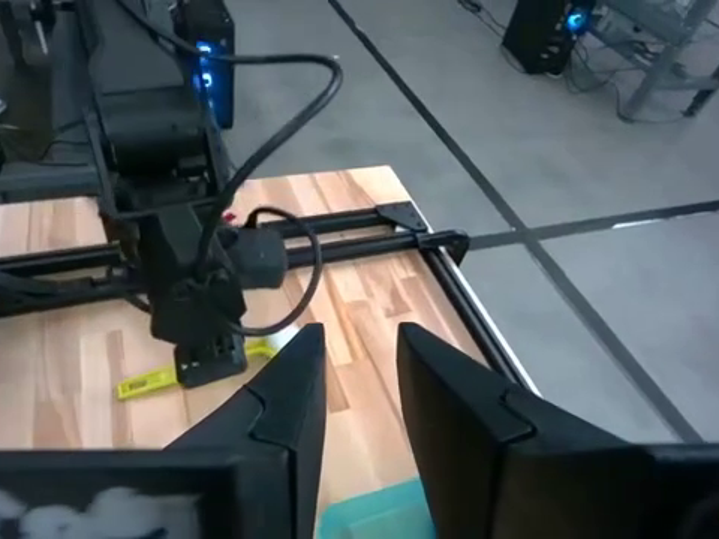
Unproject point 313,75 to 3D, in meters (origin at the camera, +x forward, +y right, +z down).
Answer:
(2.811, -0.269, -1.130)

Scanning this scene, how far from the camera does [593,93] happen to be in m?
3.315

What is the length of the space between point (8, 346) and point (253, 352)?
26.1 centimetres

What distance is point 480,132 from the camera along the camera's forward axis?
2718 millimetres

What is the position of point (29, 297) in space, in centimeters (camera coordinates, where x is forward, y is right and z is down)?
(50.2, -35.9, 3.0)

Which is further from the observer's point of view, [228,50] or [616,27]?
[616,27]

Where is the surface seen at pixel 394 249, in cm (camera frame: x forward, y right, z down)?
(69.5, 4.8, -2.9)

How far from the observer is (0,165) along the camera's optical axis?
4.709ft

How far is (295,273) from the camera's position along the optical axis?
0.640m

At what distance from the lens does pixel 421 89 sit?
9.638 ft

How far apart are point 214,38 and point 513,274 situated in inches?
60.88

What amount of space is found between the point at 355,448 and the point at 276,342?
14.0cm

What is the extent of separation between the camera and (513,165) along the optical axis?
2.551 metres

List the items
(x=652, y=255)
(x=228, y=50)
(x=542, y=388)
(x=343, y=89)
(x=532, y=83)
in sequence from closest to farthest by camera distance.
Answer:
(x=542, y=388)
(x=228, y=50)
(x=652, y=255)
(x=343, y=89)
(x=532, y=83)

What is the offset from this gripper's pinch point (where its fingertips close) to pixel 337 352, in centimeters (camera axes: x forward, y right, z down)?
(46.2, -2.9, 7.9)

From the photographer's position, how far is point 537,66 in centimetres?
339.5

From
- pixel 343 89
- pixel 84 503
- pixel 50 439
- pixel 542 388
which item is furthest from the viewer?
pixel 343 89

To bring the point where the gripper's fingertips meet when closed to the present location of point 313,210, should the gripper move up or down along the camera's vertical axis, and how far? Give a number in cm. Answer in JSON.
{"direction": "up", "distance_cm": 10.6}

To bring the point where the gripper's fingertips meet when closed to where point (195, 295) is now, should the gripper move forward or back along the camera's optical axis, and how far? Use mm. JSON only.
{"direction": "forward", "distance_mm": 187}

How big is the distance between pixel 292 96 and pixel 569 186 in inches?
59.53

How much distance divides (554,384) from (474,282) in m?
0.466

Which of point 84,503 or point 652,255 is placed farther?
point 652,255

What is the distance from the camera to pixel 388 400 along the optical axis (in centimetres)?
54.4

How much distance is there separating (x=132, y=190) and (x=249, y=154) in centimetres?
196.5

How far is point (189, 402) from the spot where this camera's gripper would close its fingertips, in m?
0.440

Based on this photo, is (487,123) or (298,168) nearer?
(298,168)

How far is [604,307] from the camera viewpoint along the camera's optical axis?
1.965 meters
